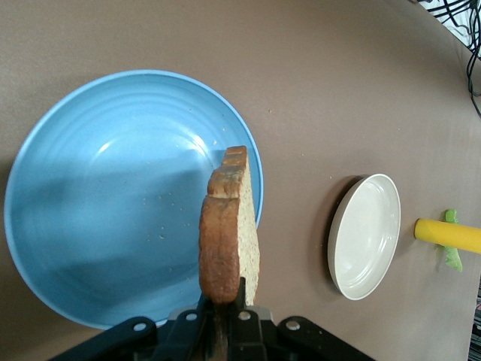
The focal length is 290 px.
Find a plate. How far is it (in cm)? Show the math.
Location: (90, 226)
Edges: (44, 302), (214, 91)
Size in the image = sqrt((214 - 44)^2 + (302 - 91)^2) = 271 px
Physical size ≈ 18.8 cm
Depth = focal length * physical size / size in the image = 290 * 18.8 / 271 = 20.1 cm
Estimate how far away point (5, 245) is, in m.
0.19
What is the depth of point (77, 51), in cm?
19.9
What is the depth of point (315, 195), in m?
0.39
